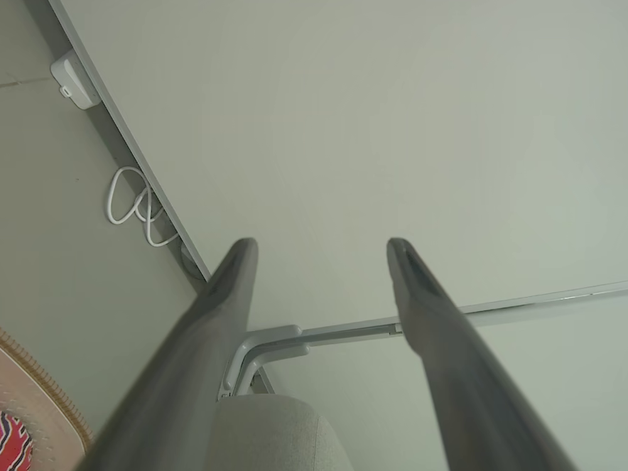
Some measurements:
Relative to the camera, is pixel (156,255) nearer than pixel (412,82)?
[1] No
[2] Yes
[1]
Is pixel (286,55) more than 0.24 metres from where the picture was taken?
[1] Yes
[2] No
[1]
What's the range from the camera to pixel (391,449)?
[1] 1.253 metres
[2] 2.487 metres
[1]
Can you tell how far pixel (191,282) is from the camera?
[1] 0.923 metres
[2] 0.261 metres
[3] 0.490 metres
[1]
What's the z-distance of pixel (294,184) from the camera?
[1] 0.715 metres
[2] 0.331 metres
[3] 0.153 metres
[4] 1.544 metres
[1]
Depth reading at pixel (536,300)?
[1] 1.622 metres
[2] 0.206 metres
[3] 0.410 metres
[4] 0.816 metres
[4]
